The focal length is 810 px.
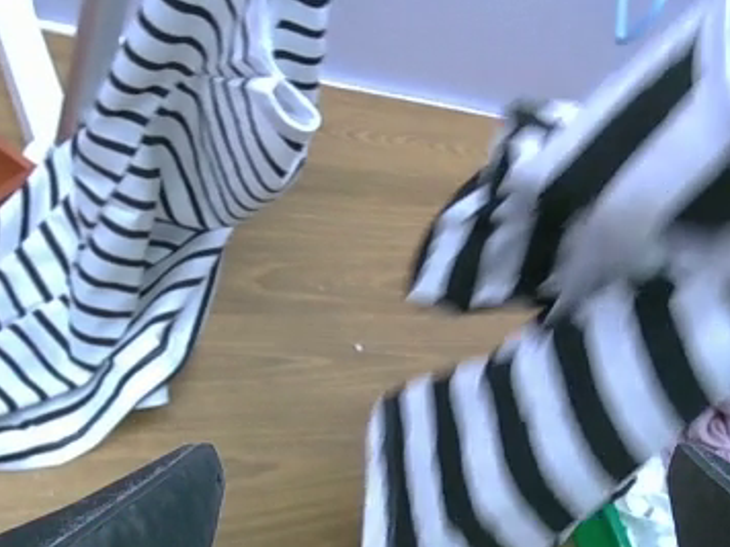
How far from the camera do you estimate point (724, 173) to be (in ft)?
0.85

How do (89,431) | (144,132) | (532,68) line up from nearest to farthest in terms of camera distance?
(144,132) → (89,431) → (532,68)

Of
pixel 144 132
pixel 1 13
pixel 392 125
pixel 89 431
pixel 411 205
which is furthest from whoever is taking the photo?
pixel 392 125

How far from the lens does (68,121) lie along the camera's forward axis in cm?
54.1

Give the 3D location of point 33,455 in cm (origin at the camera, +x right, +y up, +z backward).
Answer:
(-18.8, -10.5, -47.8)

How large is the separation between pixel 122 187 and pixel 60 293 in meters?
0.10

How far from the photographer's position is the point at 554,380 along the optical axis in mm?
325

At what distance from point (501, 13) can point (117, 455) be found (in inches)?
21.62

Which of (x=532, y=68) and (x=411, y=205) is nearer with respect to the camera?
(x=411, y=205)

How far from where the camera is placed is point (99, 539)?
10.5cm

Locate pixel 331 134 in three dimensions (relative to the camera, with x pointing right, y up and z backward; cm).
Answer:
(-2.8, 12.5, -76.2)

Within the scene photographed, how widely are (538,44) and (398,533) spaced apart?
2.010 feet

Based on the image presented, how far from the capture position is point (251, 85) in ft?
1.23

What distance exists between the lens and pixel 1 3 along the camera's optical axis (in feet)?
2.18

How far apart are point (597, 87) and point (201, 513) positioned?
2.818 feet

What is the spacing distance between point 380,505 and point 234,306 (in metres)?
0.26

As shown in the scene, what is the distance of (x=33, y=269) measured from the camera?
20.09 inches

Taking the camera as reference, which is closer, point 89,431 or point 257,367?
point 89,431

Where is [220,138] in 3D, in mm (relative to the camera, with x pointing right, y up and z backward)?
(-72, 67, -431)

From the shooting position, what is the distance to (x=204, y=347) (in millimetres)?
573

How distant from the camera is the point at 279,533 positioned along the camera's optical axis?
508 mm

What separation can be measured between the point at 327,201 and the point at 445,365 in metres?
0.18

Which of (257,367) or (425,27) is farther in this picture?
(425,27)
